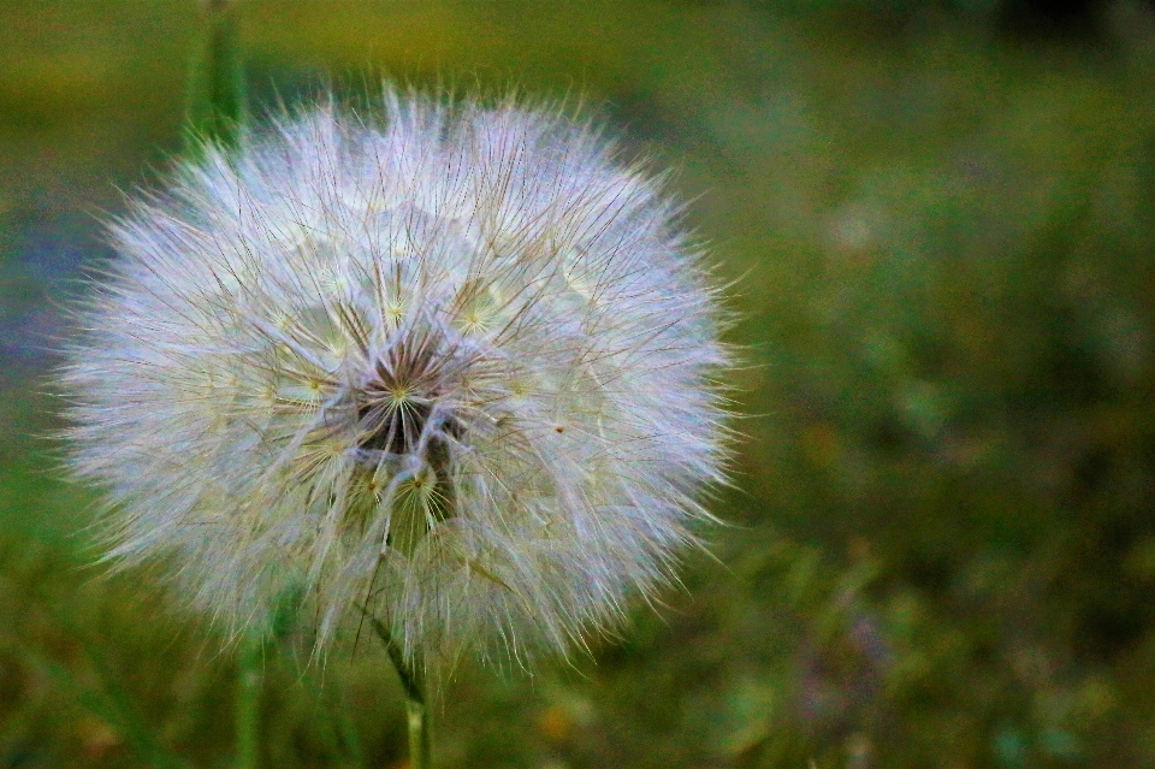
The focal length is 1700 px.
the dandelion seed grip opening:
2.9 in
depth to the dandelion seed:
7.3 in
